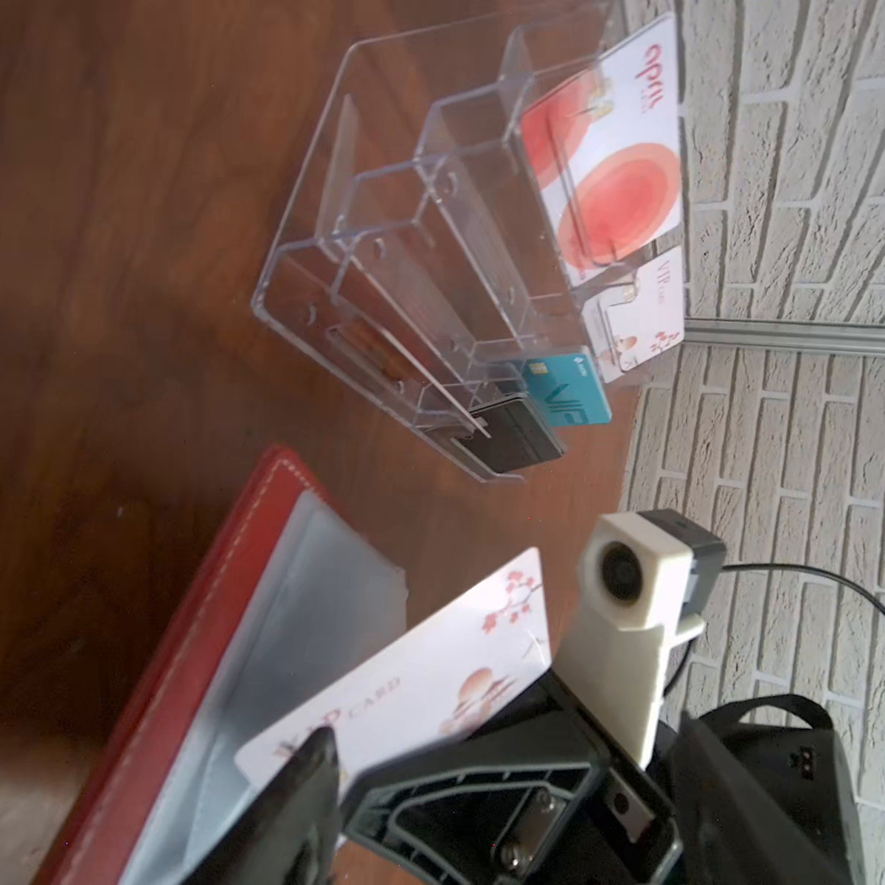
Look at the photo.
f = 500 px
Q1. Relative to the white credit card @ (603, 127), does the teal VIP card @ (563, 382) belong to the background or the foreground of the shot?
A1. the background

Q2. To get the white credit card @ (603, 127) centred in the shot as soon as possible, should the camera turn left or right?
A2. right

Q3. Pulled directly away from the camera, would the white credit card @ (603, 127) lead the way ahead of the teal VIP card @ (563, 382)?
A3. no

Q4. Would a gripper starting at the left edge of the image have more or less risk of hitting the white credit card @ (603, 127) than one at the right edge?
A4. less

